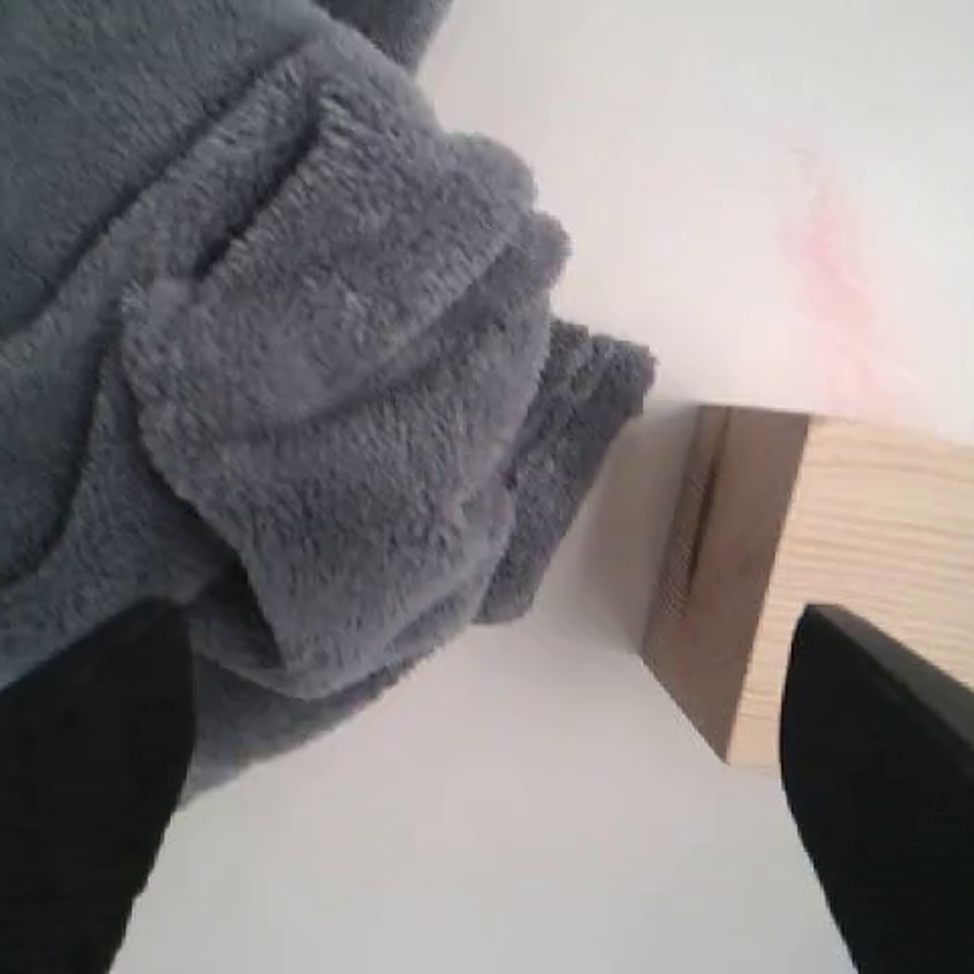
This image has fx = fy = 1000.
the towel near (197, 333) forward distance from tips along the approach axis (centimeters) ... 7.8
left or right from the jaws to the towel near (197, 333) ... left
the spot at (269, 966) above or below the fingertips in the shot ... below
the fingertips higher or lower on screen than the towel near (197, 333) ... lower
